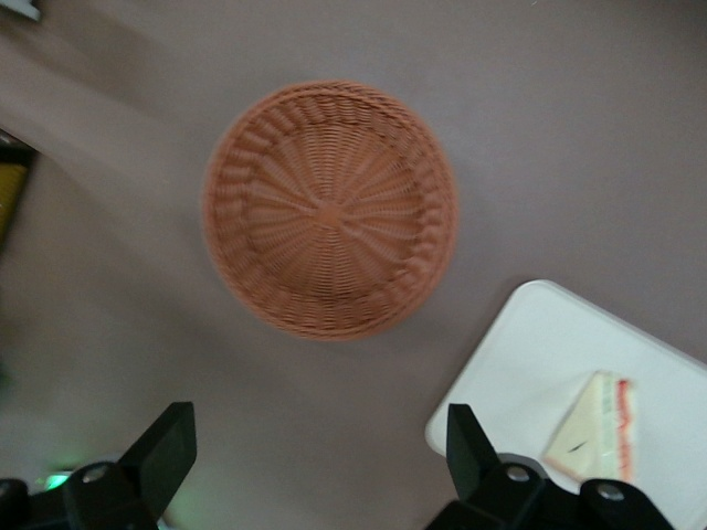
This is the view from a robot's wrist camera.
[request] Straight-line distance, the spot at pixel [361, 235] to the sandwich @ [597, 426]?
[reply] 395 millimetres
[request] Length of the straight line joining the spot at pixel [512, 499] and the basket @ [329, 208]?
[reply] Straight line: 458 millimetres.
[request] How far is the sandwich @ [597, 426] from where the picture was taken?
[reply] That's 555 millimetres.
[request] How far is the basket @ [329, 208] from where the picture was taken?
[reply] Its depth is about 528 millimetres.
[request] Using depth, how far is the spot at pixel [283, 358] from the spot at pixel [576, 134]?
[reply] Around 460 millimetres, point to point.
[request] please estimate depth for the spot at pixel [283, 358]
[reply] It's 584 millimetres away.
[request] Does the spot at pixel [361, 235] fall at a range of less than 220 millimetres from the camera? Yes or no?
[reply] No.
